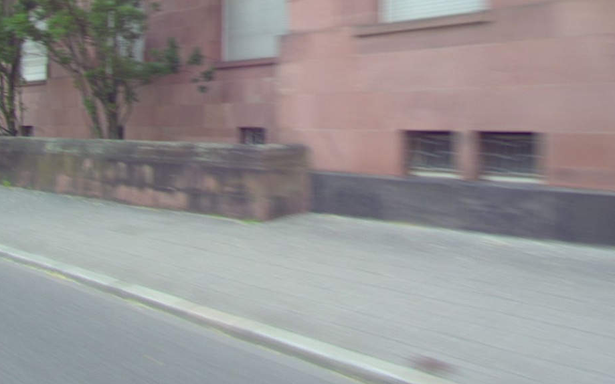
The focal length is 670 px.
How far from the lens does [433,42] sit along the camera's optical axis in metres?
7.76

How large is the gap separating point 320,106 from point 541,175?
309 centimetres

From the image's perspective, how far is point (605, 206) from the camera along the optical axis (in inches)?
257

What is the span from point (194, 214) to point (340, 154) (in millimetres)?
2306

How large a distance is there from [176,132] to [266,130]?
9.02ft

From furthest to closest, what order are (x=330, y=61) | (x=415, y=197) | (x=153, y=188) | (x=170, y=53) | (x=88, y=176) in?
(x=170, y=53) → (x=88, y=176) → (x=153, y=188) → (x=330, y=61) → (x=415, y=197)

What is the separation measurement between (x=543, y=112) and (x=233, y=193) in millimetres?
4103

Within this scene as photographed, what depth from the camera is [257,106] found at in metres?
12.8

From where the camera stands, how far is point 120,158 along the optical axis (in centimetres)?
1095

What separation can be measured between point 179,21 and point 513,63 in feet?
30.4

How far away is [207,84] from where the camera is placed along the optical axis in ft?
45.1

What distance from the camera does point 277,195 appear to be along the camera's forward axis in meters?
8.78

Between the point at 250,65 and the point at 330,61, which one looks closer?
the point at 330,61

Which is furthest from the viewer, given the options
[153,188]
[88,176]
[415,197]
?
[88,176]

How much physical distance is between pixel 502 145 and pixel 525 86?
957mm

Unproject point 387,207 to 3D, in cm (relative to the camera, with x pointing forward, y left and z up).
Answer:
(839, -98, -17)

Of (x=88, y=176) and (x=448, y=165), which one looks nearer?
(x=448, y=165)

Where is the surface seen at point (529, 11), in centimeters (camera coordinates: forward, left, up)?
(694, -235, 186)

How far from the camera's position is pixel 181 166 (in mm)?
9810

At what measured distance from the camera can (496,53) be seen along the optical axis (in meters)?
7.25

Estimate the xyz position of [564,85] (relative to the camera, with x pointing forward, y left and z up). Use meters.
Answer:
(6.78, -2.63, 1.06)

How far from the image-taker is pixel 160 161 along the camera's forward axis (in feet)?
33.4

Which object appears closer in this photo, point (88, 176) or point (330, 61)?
point (330, 61)
